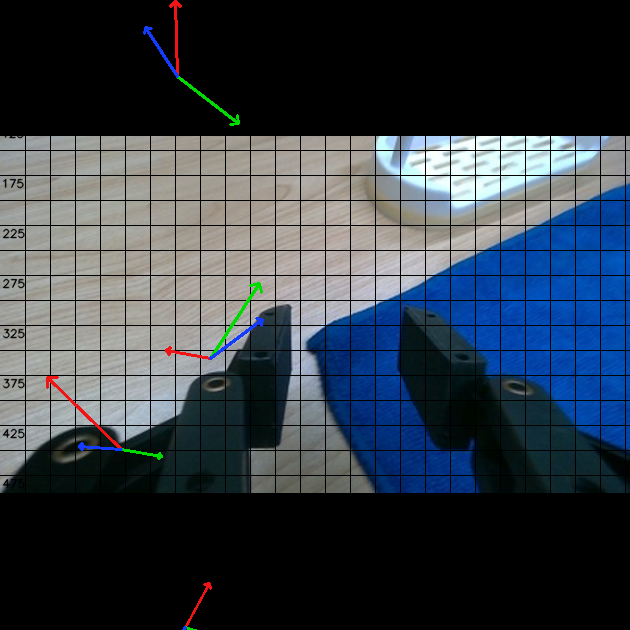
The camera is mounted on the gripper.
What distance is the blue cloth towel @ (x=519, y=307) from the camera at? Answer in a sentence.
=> I'd say 6.0 in.
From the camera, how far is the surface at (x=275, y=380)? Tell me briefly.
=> Estimated at 2.9 in.
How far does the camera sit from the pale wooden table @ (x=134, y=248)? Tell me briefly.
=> Depth: 6.3 in.
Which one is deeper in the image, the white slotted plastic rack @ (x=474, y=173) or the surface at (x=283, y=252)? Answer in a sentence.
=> The white slotted plastic rack @ (x=474, y=173) is deeper.
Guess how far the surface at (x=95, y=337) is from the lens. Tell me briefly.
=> Roughly 5.2 in.
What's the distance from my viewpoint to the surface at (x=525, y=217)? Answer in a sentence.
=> It's roughly 7.6 in from the lens.
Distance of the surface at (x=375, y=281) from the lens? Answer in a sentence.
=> I'd estimate 6.2 in.
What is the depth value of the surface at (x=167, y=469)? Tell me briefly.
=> Estimated at 1.8 in.
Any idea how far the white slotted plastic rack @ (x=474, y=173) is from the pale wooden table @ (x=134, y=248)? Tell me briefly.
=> Looks like 7.6 in.
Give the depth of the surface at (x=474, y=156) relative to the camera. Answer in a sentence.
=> I'd say 8.0 in.
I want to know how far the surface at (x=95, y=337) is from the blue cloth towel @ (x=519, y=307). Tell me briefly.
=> approx 7.4 in
